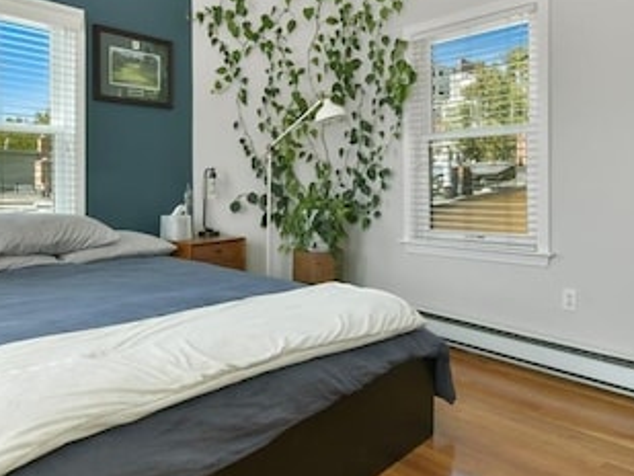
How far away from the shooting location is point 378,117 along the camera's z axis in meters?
3.58

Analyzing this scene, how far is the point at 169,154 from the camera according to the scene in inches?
147

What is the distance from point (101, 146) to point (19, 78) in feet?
2.00

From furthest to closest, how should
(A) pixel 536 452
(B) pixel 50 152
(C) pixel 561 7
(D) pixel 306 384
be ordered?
1. (B) pixel 50 152
2. (C) pixel 561 7
3. (A) pixel 536 452
4. (D) pixel 306 384

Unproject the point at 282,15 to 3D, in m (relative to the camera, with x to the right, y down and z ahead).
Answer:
(-0.26, -1.66, 3.75)

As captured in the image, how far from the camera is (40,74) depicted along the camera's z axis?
3119mm

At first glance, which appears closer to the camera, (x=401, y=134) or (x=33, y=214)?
(x=33, y=214)

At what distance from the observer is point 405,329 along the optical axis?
77.6 inches

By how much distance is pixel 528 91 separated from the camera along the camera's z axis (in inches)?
114

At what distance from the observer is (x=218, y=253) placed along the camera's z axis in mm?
3633

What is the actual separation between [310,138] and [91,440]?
2.98 metres

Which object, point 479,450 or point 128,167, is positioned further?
point 128,167

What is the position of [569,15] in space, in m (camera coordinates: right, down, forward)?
(1.31, -1.16, 2.62)

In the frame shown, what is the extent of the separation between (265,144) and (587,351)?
244 centimetres

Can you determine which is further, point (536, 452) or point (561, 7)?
point (561, 7)

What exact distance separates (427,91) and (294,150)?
3.46ft

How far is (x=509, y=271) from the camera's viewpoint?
3.05 metres

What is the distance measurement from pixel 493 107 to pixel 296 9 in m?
1.65

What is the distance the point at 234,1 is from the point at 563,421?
3308 mm

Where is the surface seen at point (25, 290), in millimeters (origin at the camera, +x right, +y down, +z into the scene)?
(-1166, 195, 2162)

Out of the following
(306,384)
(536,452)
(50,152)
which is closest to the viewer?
(306,384)

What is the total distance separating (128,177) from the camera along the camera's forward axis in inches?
140

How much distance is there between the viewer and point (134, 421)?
122 centimetres
